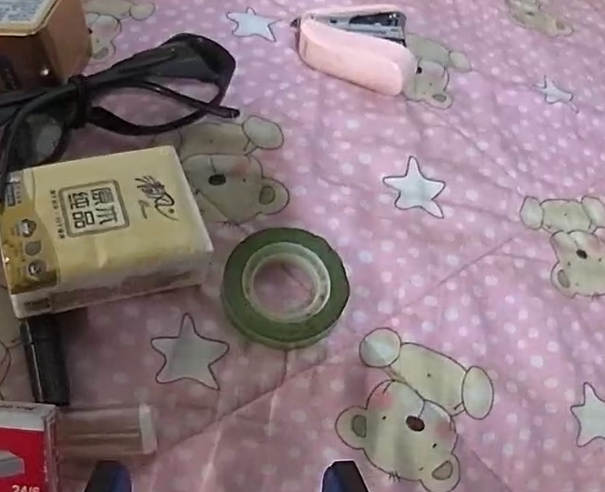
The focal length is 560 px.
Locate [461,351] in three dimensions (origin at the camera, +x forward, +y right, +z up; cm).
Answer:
(21.8, 6.5, -4.1)

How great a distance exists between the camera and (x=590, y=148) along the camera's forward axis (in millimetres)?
285

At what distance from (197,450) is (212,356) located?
3.5 centimetres

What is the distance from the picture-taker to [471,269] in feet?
0.775

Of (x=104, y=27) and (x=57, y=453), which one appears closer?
(x=57, y=453)

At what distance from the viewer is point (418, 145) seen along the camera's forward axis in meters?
0.262

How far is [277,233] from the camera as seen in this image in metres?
0.225

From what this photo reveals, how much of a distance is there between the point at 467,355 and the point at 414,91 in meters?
0.138

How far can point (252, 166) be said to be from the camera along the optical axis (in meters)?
0.243

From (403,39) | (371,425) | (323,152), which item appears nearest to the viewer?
(371,425)

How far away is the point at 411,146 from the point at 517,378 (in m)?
0.116

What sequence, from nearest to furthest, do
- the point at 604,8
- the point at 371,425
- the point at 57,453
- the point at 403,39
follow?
the point at 57,453 → the point at 371,425 → the point at 403,39 → the point at 604,8

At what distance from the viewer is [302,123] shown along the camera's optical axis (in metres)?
0.258

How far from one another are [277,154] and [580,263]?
153 millimetres

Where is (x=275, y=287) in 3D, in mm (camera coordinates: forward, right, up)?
(216, -10, -16)

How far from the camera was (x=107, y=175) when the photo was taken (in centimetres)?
20.2

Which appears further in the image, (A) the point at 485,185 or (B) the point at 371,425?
(A) the point at 485,185

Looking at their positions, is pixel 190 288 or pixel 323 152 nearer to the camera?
pixel 190 288

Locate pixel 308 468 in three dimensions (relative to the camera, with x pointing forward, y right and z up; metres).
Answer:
(0.189, 0.003, -0.079)

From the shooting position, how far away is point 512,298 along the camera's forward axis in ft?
0.764

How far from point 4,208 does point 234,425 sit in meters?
0.115

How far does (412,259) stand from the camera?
0.234 meters

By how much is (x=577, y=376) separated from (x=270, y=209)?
0.500 feet
